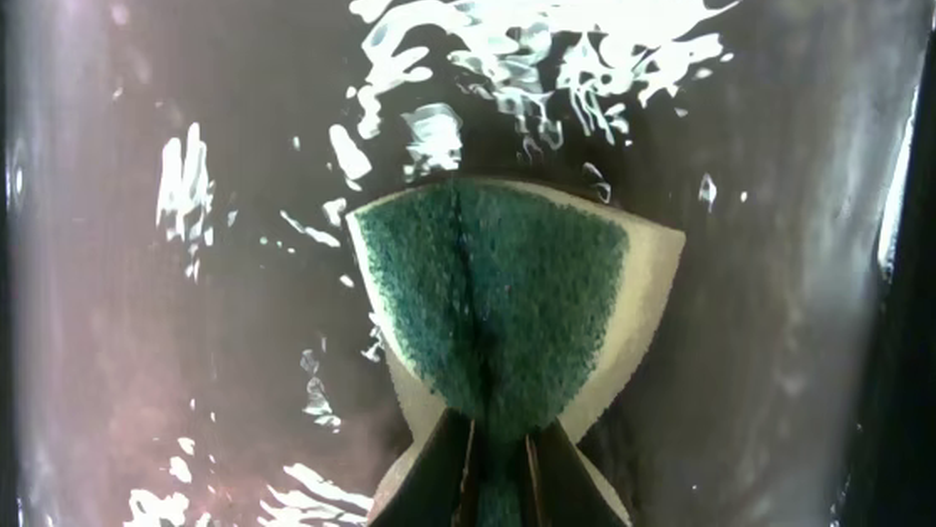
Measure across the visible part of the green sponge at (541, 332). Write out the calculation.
Physical size ≈ 4.9 cm
Opposite edges: (393, 376), (667, 295)
Size in pixels = sqrt((667 - 393)^2 + (376 - 295)^2) = 286 px
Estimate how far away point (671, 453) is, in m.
0.11
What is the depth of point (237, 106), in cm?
10.7
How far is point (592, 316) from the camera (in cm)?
8.6
